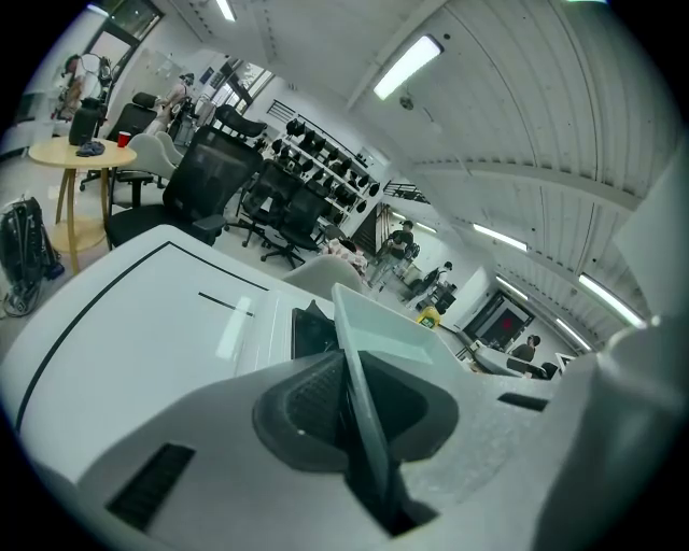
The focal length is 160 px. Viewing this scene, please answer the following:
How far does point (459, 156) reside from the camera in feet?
5.725

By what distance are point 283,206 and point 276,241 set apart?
0.615 metres

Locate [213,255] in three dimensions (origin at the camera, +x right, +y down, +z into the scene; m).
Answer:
(-0.246, -0.031, 0.251)

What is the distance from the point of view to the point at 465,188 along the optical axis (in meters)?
2.527

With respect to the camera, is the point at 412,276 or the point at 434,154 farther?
the point at 412,276

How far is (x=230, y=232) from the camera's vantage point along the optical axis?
5.748 ft

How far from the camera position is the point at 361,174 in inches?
105.48

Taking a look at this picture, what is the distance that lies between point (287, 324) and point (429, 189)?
14.291 ft

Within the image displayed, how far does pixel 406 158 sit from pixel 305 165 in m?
2.221

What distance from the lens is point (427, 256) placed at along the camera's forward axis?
15.794 ft

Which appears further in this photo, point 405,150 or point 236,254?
point 405,150

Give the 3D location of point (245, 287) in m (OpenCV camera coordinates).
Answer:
(-0.171, 0.026, 0.250)

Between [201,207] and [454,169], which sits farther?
[454,169]

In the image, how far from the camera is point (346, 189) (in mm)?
2659

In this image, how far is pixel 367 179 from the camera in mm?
2622

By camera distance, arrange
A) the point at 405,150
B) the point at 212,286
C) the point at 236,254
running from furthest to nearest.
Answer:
the point at 405,150 > the point at 236,254 > the point at 212,286

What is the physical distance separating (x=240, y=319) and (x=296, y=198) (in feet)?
6.573

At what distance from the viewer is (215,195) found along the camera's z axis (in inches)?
28.77

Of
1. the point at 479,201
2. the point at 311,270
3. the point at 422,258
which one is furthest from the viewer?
the point at 422,258

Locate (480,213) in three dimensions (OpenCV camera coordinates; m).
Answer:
(2.874, -1.267, 2.794)

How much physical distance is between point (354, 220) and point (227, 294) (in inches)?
127.48

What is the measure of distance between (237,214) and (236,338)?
103.84 inches

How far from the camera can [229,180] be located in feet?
2.386
